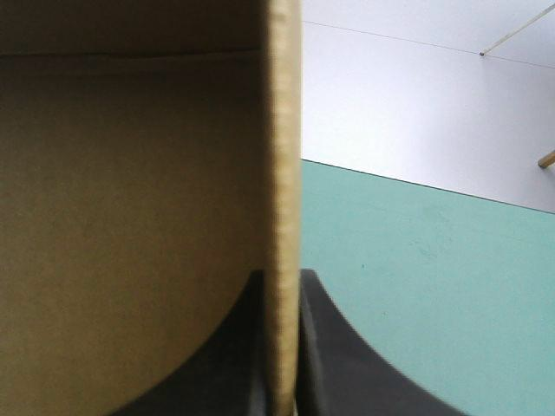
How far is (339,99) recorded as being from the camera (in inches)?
80.03

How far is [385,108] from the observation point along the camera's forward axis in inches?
79.79

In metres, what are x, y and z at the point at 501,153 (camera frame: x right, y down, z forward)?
(0.988, -0.149, 1.899)

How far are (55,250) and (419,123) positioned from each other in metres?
1.979

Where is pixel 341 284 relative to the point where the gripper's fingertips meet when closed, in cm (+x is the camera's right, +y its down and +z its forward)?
(7.1, 7.6, 35.7)

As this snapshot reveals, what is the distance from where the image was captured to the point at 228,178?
0.578ft

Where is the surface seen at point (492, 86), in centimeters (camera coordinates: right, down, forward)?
(110.0, -51.7, 220.1)

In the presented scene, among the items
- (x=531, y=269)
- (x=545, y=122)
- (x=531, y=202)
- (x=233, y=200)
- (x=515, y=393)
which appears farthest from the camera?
(x=545, y=122)

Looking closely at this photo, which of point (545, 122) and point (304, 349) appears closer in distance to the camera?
point (304, 349)

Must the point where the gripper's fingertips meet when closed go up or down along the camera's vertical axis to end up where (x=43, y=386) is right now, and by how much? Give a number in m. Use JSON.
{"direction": "down", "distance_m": 0.052}

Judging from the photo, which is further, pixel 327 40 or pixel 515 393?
pixel 327 40

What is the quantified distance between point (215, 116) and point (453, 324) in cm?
40.0

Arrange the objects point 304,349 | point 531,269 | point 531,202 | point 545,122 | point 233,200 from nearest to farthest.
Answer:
point 304,349
point 233,200
point 531,269
point 531,202
point 545,122

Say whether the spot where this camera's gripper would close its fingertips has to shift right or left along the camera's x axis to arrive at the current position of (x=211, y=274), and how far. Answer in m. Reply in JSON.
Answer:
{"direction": "left", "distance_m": 0.028}

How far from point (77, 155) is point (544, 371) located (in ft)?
1.601

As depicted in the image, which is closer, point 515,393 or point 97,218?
point 97,218

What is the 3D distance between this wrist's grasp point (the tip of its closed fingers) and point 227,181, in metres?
0.068

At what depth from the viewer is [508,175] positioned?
181.8 cm

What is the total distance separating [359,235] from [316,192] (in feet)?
0.260

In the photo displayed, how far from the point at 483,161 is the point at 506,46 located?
968mm

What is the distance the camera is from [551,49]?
2.427m

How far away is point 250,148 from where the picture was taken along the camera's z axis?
176 mm

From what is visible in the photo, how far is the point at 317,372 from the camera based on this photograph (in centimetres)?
7.2

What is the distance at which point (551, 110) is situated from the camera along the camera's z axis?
210.8 centimetres

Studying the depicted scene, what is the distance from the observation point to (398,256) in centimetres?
51.0

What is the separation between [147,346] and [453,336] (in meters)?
0.378

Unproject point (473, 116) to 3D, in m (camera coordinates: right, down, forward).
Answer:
(0.927, -0.337, 2.039)
